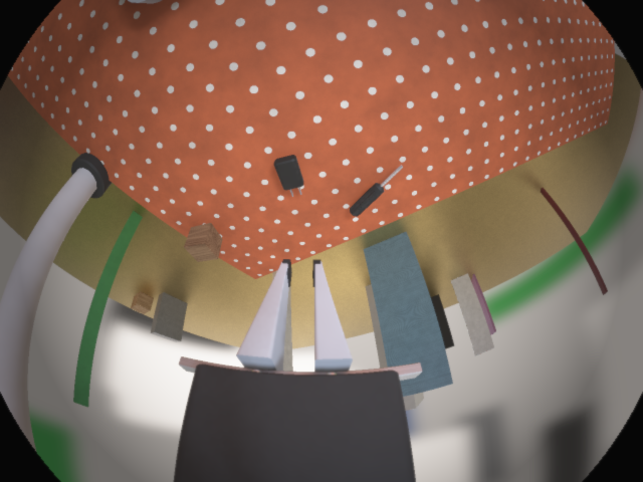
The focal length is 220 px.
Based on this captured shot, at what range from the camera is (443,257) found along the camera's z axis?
222.0 centimetres

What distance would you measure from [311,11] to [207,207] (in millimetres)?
322

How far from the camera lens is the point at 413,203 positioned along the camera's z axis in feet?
1.207

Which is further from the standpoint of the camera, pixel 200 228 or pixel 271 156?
pixel 200 228

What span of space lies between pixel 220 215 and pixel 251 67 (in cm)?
24.5

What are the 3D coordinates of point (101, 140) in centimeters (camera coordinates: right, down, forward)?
(-33.8, -15.5, 19.2)

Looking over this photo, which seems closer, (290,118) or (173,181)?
(290,118)

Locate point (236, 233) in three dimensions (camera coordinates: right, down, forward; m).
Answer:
(-0.159, -0.014, 0.392)

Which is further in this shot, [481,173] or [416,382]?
[416,382]

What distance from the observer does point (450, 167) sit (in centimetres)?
30.6

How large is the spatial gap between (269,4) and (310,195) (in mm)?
274

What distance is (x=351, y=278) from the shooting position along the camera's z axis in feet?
7.745

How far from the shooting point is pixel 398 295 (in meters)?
1.550

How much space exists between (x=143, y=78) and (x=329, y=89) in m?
0.236

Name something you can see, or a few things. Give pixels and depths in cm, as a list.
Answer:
- block (203, 242): 33.5 cm
- charger (289, 173): 28.4 cm
- screwdriver (371, 196): 32.5 cm

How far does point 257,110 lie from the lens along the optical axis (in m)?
0.225

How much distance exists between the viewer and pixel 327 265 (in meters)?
2.109

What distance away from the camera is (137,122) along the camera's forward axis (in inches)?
7.66
